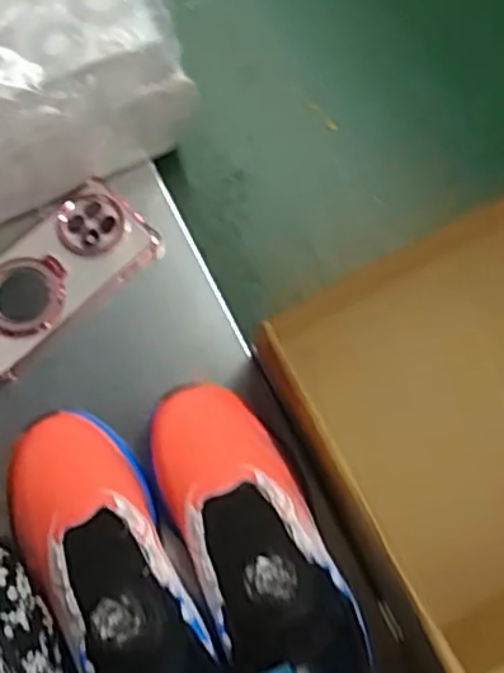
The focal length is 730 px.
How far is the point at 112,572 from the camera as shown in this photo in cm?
43.6

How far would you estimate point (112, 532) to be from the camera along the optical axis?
449 mm

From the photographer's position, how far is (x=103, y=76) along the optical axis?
1.562 feet

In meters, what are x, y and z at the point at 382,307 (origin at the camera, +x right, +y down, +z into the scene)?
(0.103, -0.025, 0.592)

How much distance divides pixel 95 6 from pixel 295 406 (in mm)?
306

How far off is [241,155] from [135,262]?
14.8 cm

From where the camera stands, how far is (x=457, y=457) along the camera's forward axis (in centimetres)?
58.1

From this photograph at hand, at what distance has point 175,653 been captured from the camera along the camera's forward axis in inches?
16.00

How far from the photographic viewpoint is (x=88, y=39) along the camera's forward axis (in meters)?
0.468

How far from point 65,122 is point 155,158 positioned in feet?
0.353

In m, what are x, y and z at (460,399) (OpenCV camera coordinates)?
(0.161, 0.046, 0.590)

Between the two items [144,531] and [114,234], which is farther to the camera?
[114,234]

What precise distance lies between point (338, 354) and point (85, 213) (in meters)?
0.226

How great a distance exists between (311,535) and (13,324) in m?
0.255

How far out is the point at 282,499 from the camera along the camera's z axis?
0.463 metres

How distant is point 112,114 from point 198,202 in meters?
0.119

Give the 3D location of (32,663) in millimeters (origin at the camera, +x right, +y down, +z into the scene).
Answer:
(-121, 177, 417)

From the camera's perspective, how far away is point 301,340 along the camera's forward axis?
57.6 centimetres

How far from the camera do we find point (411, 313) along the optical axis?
1.950 ft
